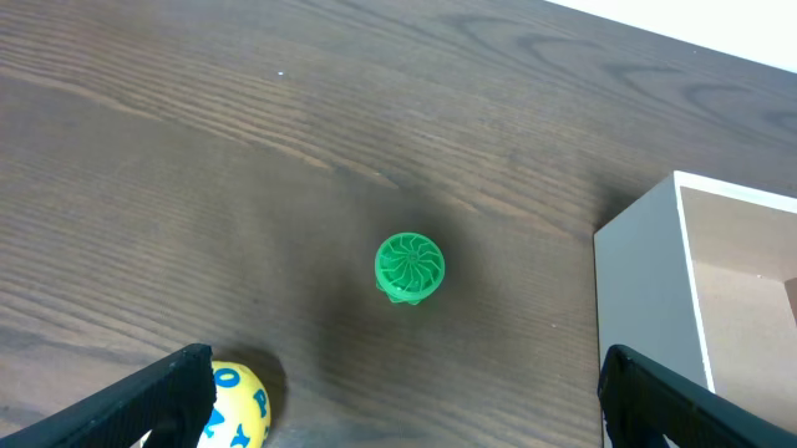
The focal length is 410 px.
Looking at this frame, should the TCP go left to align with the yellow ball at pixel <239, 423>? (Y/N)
Y
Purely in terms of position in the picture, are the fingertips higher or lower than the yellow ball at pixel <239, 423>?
Higher
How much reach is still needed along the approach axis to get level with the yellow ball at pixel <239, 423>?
70 millimetres
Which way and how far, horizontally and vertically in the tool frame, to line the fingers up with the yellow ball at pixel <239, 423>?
Left by 84 millimetres and down by 112 millimetres
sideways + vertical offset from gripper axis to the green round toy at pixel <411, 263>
Right by 7 millimetres and down by 83 millimetres
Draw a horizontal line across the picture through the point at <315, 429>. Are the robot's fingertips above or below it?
Above
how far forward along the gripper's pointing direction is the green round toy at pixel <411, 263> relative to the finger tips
183 millimetres
